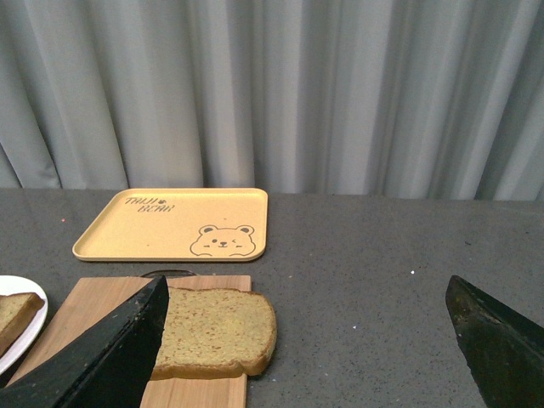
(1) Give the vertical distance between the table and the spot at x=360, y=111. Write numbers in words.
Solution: eighteen centimetres
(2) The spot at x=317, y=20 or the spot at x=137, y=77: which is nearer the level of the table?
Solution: the spot at x=137, y=77
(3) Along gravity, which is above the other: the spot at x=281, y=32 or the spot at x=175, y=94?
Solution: the spot at x=281, y=32
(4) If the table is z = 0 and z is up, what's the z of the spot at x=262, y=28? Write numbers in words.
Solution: thirty-two centimetres
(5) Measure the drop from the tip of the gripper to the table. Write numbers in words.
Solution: twenty-seven centimetres
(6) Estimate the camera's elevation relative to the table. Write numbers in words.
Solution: thirty-four centimetres
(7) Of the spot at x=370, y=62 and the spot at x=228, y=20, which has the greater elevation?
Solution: the spot at x=228, y=20
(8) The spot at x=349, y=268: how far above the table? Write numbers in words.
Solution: zero centimetres
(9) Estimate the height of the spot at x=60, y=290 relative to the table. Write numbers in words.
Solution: zero centimetres
